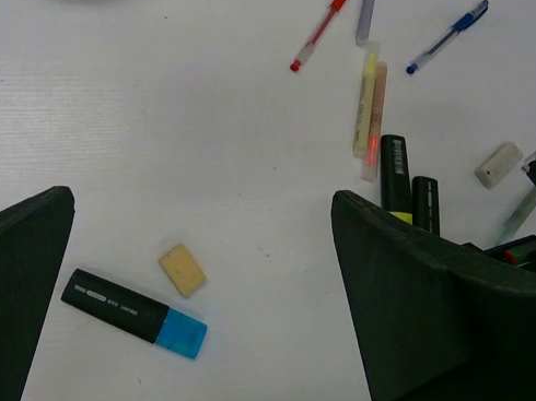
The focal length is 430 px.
Q1. how much to nudge the hand left or right for the small pale block at 179,266
a. 2.1 cm to the left
b. 2.1 cm to the right
A1. a

Q2. Current distance from fingertips to the blue pen?
a. 44.4 cm
b. 63.0 cm
A2. a

Q3. Along the line the hand is pointing, how far ahead of the fingertips does the small pale block at 179,266 lie?
a. 3.4 cm
b. 5.1 cm
c. 7.6 cm
A3. b

